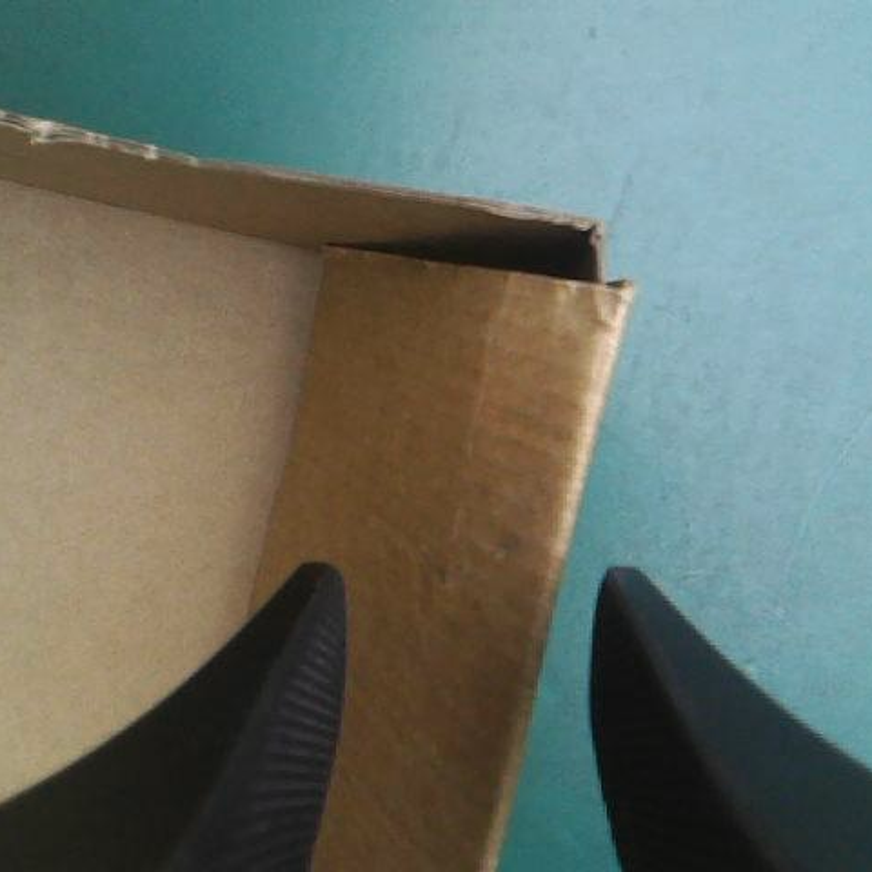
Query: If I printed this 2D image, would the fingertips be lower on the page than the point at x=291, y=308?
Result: yes
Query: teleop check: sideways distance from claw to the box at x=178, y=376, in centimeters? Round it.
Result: 7 cm left
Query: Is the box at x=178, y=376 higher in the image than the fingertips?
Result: yes
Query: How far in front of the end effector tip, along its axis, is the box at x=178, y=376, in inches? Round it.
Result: 5 in
